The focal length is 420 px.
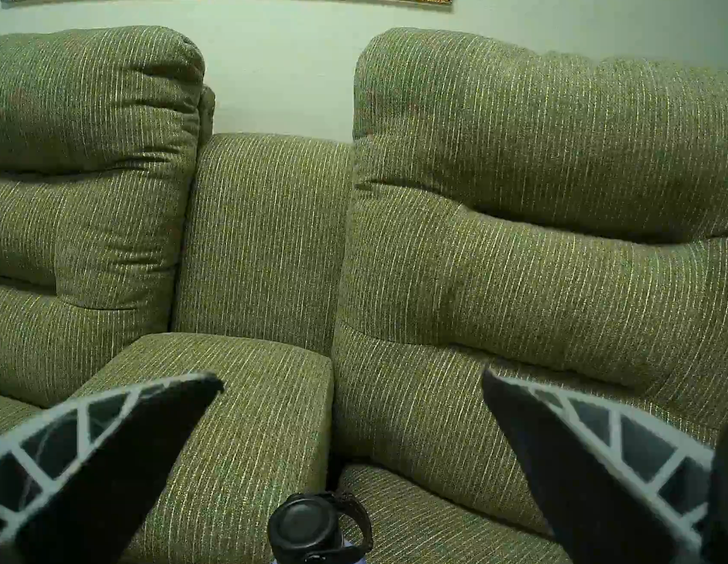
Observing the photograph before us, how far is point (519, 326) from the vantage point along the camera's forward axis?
1.799 feet

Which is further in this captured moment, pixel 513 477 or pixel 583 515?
pixel 513 477

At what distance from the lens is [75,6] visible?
2.890 feet

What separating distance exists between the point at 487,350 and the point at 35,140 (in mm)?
781

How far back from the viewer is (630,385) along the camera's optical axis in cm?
50.1

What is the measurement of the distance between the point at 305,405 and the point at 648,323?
1.387ft

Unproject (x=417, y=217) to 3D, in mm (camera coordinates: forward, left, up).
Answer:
(591, -77, 92)

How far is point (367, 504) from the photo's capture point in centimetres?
56.6

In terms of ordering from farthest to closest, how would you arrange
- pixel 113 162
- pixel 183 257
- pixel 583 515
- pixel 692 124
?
pixel 183 257 > pixel 113 162 > pixel 692 124 > pixel 583 515

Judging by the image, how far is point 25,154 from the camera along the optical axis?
0.61 meters

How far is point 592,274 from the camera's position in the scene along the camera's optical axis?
51.7 centimetres

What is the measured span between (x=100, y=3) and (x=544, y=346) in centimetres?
122.5

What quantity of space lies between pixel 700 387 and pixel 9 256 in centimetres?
101.5

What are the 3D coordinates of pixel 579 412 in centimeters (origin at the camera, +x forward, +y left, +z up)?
(8.0, -4.2, -2.6)

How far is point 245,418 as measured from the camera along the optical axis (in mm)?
460

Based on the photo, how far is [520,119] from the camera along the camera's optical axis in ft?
1.73

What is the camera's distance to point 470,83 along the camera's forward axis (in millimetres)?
549

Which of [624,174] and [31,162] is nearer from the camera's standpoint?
[624,174]

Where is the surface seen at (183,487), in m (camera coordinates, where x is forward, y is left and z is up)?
(0.366, 0.165, -0.191)

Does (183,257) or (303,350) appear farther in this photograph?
(183,257)

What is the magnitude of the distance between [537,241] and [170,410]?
548 millimetres

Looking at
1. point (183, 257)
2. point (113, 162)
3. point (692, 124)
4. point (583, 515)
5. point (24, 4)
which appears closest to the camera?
point (583, 515)

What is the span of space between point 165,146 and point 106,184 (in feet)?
0.38
